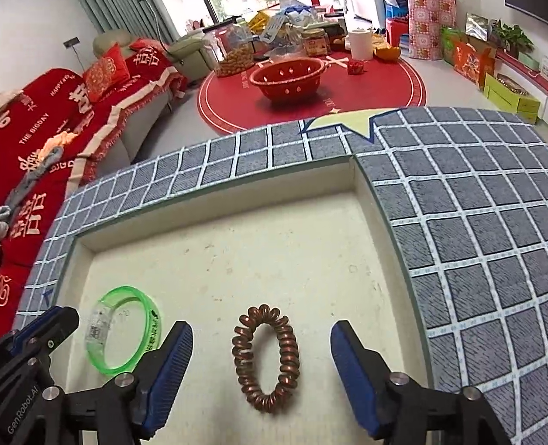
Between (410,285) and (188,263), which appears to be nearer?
(410,285)

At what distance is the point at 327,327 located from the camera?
14.9cm

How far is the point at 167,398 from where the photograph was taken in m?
0.07

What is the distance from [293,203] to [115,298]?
0.561ft

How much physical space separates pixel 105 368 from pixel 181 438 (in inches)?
3.39

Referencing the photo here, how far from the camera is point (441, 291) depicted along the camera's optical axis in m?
0.14

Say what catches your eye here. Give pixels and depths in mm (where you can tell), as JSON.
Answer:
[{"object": "copper-coloured coiled spiral bracelet", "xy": [266, 359]}, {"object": "shallow tray", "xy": [224, 265], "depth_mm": 194}]

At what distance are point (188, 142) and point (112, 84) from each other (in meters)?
0.81

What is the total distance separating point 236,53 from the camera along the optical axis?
2.641 ft

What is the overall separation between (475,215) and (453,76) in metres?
2.03

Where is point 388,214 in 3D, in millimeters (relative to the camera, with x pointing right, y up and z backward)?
(87, 8, -192)

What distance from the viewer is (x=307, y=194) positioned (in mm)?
212

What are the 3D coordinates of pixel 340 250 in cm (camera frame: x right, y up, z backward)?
(4.6, -1.9, -18.1)

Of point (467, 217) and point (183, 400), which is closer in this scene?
point (183, 400)

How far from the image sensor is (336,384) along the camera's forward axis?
126 millimetres

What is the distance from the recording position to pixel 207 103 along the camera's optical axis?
0.73 meters

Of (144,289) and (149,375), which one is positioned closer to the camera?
(149,375)

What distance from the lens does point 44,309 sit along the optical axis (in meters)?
0.23
